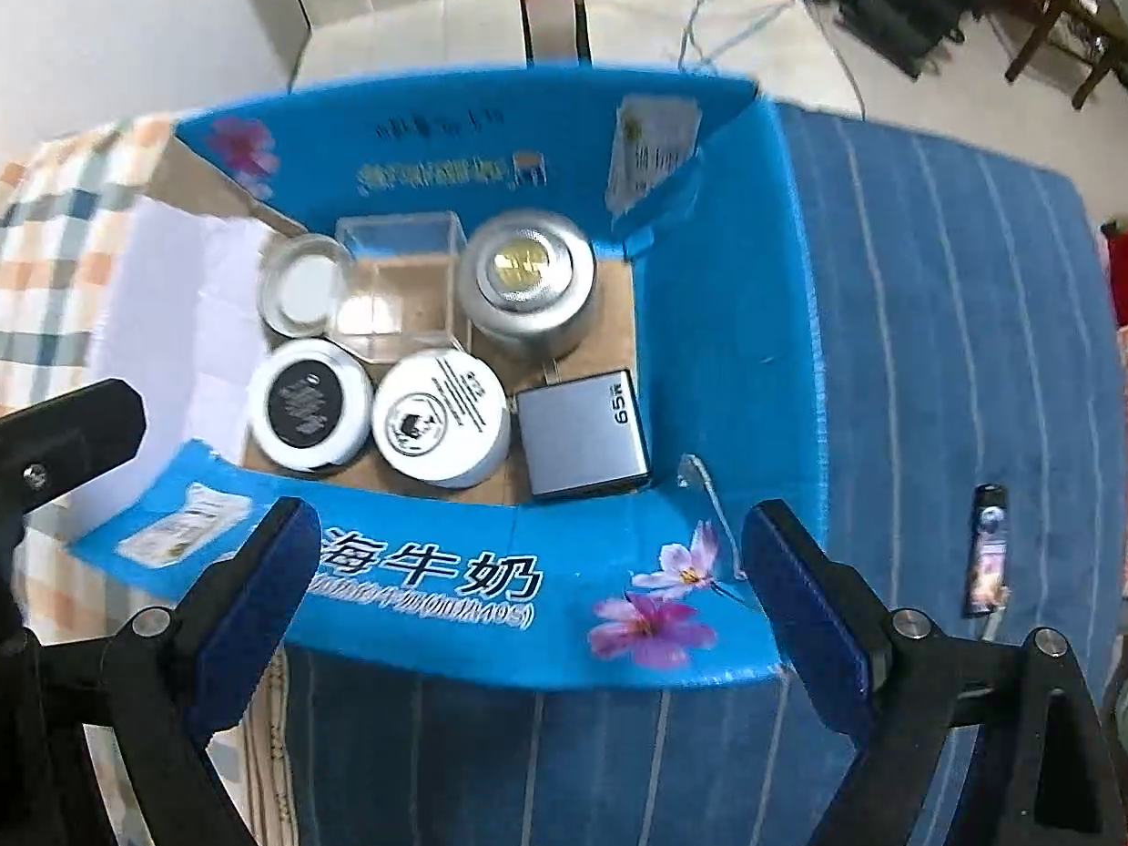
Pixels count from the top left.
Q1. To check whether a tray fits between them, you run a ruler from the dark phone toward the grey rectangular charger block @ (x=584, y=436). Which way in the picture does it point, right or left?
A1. left

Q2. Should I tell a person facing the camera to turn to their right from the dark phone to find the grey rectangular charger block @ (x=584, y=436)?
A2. yes

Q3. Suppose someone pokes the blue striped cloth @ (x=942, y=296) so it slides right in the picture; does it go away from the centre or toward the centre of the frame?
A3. away from the centre

